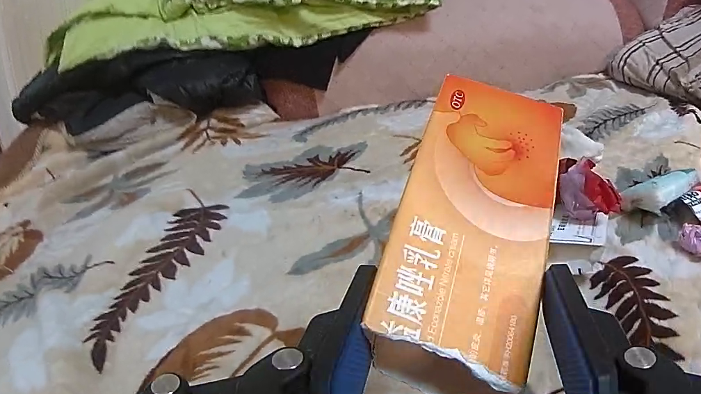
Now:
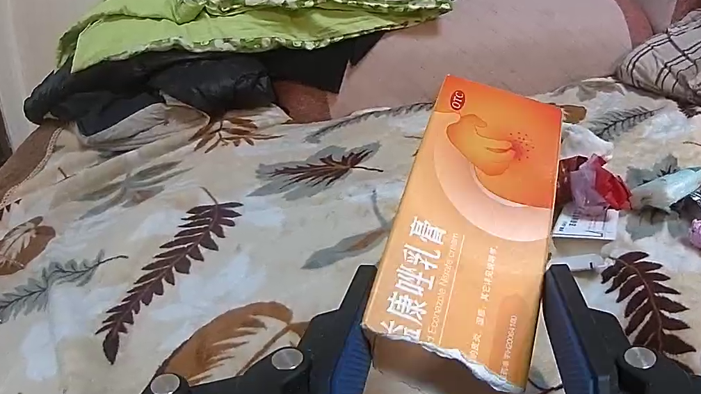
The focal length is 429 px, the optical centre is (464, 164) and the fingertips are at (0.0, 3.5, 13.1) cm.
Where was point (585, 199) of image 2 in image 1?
[574, 202]
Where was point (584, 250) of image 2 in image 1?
[572, 255]
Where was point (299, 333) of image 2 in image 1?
[285, 339]
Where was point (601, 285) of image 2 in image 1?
[590, 291]
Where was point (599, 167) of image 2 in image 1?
[588, 171]
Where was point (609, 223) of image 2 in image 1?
[598, 227]
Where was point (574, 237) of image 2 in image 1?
[562, 243]
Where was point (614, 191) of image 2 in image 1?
[603, 195]
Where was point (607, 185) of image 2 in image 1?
[596, 189]
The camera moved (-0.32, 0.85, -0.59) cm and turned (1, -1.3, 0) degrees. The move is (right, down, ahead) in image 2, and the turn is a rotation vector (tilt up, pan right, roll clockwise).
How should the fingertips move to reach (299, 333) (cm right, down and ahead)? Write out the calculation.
In image 1: (285, 339)
Lens distortion: too large to triangulate
Depth by eye ≈ 24.9 cm
Right of the camera ≈ -10.8 cm
Down from the camera ≈ 11.0 cm
From the fingertips = (right, down, depth) − fingertips = (-10.8, 11.0, 24.9) − (0.0, 3.5, 13.1) = (-10.8, 7.5, 11.8) cm
Between the fingers? no
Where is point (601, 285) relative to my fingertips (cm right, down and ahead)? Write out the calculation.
In image 1: (590, 291)
Lens distortion: small
Corrected for the turn = (590, 291) rotated by (-1, 1.3, 0) degrees = (601, 300)
Parallax in y = 300 − 285 = 15 px
Pixels from centre = 300 − 164 = 136 px
Depth = (focal length × move down − pixels from centre × move ahead) / parallax = (429 × 0.85 − 136 × (-0.59)) / 15 = (364.65 − (-80.24)) / 15 = 444.89 / 15 = 29.7 cm
Right of the camera ≈ 10.1 cm
Down from the camera ≈ 9.0 cm
From the fingertips = (right, down, depth) − fingertips = (10.1, 9.0, 29.7) − (0.0, 3.5, 13.1) = (10.1, 5.5, 16.6) cm
Between the fingers? no
